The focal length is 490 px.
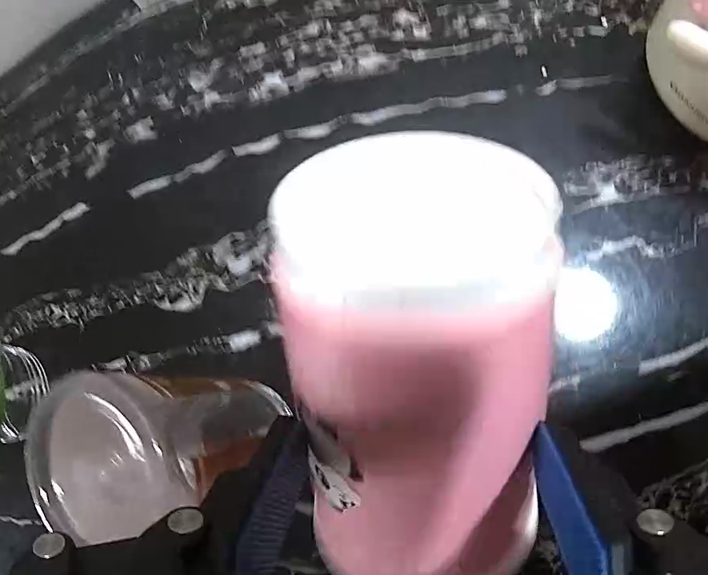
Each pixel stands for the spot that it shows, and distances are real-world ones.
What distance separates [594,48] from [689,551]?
265mm

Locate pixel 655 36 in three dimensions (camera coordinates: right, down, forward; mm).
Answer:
(152, -133, 196)

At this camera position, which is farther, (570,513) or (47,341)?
(47,341)

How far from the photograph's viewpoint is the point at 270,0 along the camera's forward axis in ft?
0.914

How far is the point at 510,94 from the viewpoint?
23.6 cm

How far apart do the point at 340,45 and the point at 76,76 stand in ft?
0.683

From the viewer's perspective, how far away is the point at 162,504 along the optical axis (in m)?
0.112

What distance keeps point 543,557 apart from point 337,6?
0.325 meters

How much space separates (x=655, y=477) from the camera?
18.8 centimetres

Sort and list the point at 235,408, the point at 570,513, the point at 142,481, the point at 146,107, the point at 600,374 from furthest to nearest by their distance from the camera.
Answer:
the point at 146,107
the point at 600,374
the point at 235,408
the point at 142,481
the point at 570,513

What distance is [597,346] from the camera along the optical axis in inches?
8.10

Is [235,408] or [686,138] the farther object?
[686,138]

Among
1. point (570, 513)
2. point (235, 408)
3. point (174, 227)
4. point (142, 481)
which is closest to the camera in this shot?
point (570, 513)

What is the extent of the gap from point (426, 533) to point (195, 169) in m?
0.227

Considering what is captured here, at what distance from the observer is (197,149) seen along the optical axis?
265mm

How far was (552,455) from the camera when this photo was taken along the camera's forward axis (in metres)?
0.100

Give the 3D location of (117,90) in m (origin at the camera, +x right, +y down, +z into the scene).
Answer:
(-0.166, -0.132, 0.290)

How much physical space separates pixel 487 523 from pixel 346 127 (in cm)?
20.4

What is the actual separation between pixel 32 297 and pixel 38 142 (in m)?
0.117

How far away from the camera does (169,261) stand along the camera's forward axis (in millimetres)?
256

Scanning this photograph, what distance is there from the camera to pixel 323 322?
0.085 m

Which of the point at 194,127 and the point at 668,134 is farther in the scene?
the point at 194,127

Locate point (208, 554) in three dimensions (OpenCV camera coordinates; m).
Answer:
(-0.026, 0.044, 0.071)
